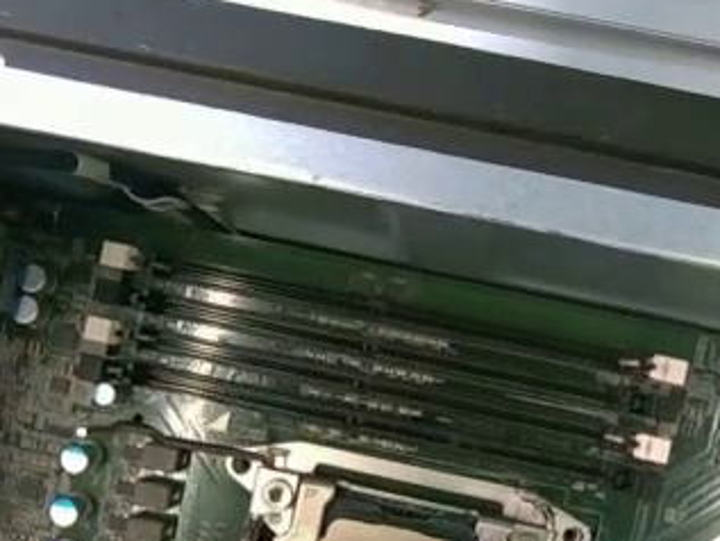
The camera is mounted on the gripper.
As far as I can tell, the spot at (x=141, y=23) is 10.8 cm from the camera.
The distance from the camera to the spot at (x=553, y=7) exceeds that to the spot at (x=664, y=464) by 5.6 cm.
The actual distance between the spot at (x=553, y=7) and the spot at (x=664, y=464) is close to 14.3 cm.
The spot at (x=55, y=244) is at a depth of 26.6 cm.
